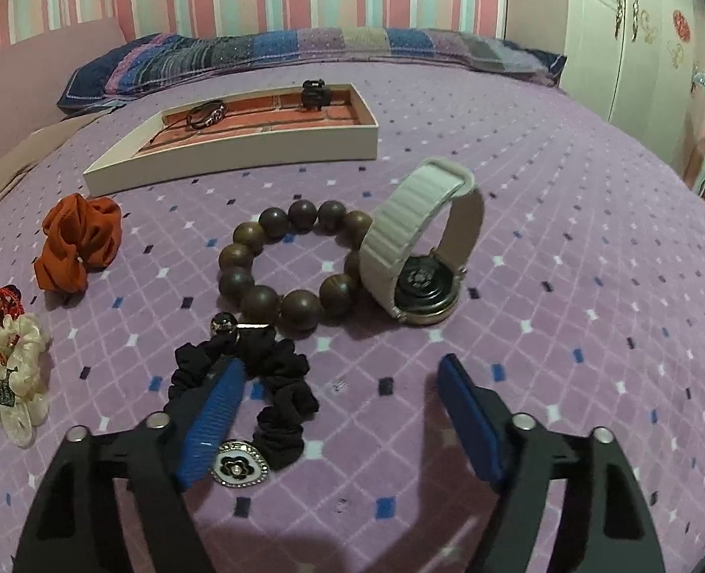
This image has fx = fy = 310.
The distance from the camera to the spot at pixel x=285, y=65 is 847 mm.
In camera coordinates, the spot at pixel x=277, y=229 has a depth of 183 mm.
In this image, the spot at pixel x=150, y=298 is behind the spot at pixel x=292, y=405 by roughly 52 mm.
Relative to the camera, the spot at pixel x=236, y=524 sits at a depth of 83 mm.
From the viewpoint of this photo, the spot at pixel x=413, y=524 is 86 mm away.
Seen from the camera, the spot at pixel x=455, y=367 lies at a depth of 104 mm.
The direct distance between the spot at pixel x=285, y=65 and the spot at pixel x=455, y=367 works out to 1119 mm.
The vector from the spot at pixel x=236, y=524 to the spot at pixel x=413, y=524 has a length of 65 mm.
